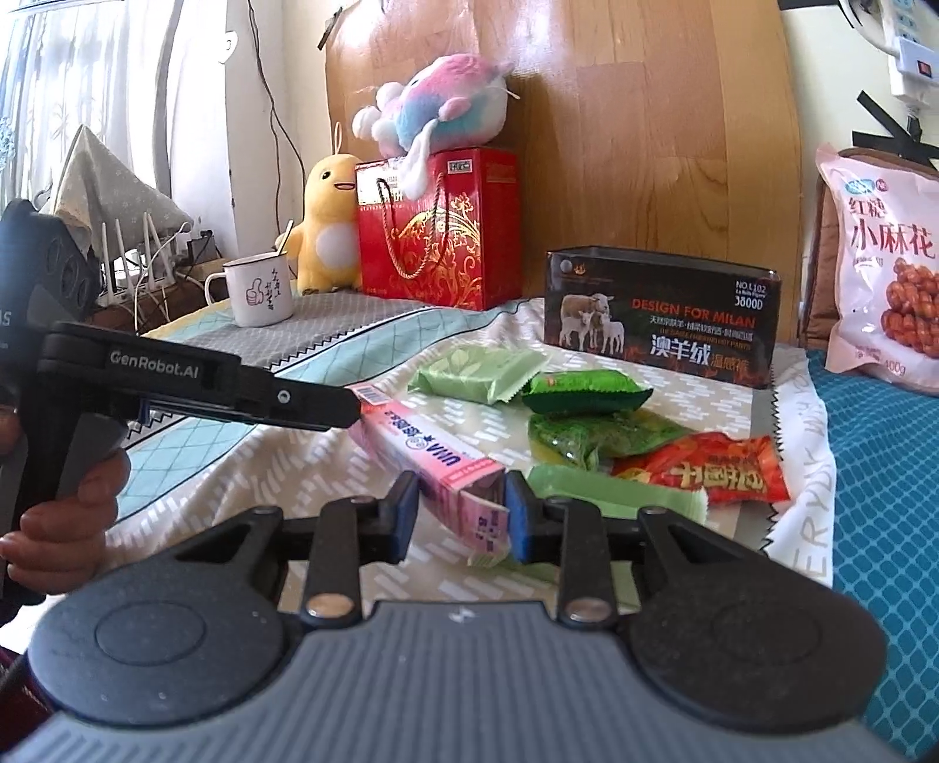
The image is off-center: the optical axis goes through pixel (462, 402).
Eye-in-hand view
- Estimate where the white mug is relative to the camera in 3D, returning x, y, z in centimeters with axes x right, y down, z forward.
= (-24.8, -10.6, 50.1)
